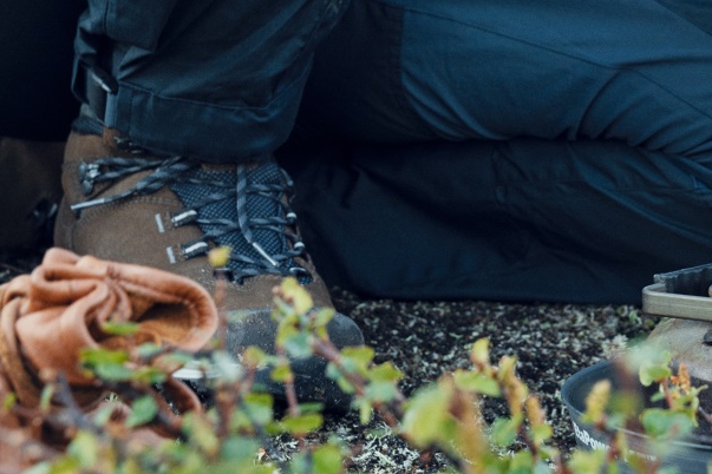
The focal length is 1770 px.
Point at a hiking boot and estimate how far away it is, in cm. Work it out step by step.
Pixel: (194, 226)
Endpoints: (66, 144), (357, 344)
Span in pixels = sqrt((357 - 66)^2 + (344 - 144)^2) = 353 px
Physical span: about 18.4 cm
Distance = focal length * physical span / span in pixels = 1770 * 18.4 / 353 = 92.3 cm
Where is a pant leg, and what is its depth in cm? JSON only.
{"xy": [548, 96], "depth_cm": 103.6}
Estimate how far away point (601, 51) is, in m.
1.036
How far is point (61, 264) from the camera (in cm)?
62.2
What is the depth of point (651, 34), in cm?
105.0
